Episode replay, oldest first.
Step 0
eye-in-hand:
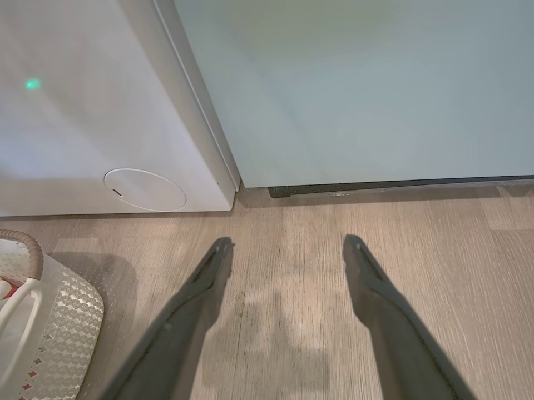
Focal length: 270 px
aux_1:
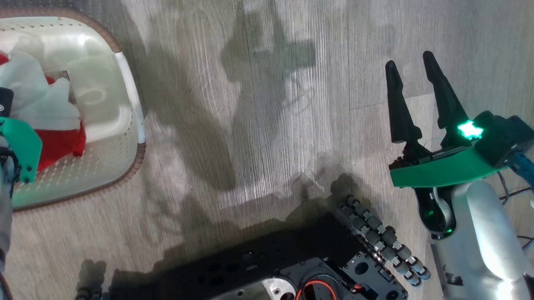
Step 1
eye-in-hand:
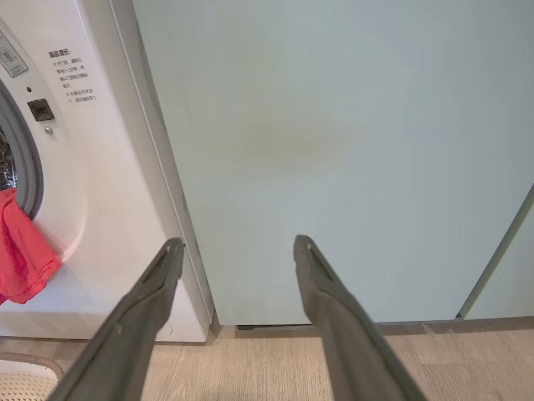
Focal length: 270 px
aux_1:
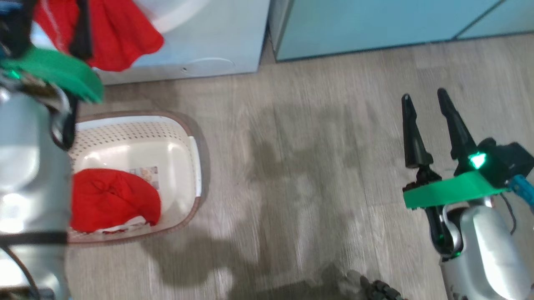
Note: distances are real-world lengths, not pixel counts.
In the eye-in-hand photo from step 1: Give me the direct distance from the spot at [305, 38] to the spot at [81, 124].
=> about 23.0 centimeters
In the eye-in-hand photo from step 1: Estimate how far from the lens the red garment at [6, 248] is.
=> about 34.1 centimeters
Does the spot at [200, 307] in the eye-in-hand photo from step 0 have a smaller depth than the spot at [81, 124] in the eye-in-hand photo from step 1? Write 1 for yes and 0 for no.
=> 1
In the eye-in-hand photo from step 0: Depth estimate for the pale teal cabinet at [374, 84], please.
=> about 23.1 centimeters
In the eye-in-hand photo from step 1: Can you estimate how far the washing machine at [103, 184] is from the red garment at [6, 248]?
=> about 20.9 centimeters
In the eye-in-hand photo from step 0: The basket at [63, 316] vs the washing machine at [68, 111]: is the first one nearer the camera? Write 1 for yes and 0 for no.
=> 0
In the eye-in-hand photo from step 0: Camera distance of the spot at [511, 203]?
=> about 39.1 centimeters
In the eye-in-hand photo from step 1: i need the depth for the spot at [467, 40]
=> about 24.4 centimeters
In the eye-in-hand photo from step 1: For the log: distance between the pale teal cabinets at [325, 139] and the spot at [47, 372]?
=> about 51.4 centimeters
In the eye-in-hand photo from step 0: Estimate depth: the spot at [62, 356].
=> about 32.0 centimeters
